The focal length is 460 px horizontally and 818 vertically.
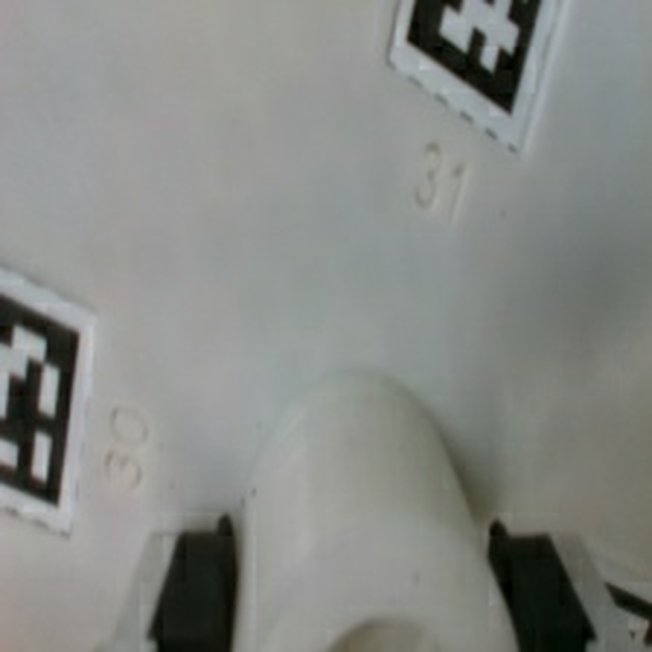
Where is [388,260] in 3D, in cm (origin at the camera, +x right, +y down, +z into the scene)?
(1.0, -0.6, 8.3)

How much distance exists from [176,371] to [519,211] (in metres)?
0.064

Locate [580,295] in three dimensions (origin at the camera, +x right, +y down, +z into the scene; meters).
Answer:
(0.047, -0.003, 0.087)

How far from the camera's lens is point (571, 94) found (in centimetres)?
7.9

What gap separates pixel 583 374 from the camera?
9.0cm

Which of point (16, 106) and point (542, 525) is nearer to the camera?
point (16, 106)

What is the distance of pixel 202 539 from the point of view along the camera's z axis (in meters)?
0.078

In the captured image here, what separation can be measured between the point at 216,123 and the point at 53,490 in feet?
0.160

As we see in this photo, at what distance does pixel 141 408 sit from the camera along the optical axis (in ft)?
0.274

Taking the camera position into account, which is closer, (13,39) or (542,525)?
(13,39)

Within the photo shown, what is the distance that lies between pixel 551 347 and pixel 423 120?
3.6 centimetres

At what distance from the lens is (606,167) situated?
0.270 feet

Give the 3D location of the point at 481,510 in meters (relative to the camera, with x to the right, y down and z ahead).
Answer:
(0.031, 0.022, 0.095)

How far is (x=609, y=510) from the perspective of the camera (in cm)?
9.7

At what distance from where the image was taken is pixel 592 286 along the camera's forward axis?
8.7 cm

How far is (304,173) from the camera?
78 mm

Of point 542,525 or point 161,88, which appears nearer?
point 161,88

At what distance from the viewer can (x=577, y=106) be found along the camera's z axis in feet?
0.261

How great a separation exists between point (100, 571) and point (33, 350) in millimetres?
27

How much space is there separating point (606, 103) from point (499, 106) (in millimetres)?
19
